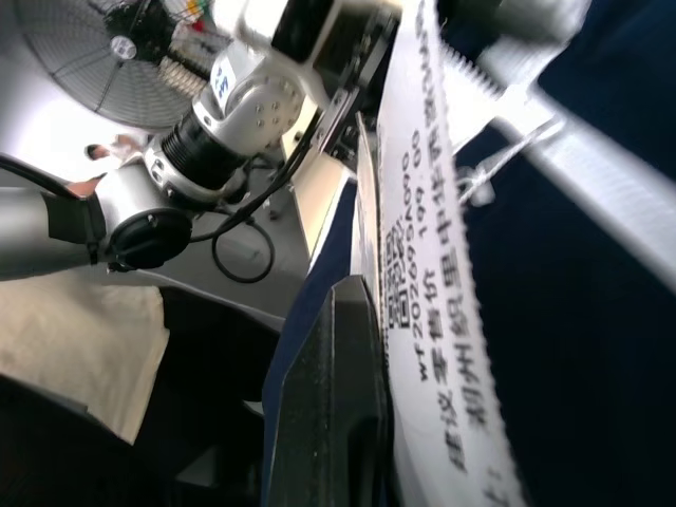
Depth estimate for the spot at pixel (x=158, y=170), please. 0.290 m
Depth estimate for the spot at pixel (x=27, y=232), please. 0.260 m
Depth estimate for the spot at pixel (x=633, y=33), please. 0.138 m
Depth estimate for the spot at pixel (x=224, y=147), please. 0.273 m
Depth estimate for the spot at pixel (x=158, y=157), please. 0.288 m
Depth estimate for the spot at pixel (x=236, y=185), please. 0.322 m
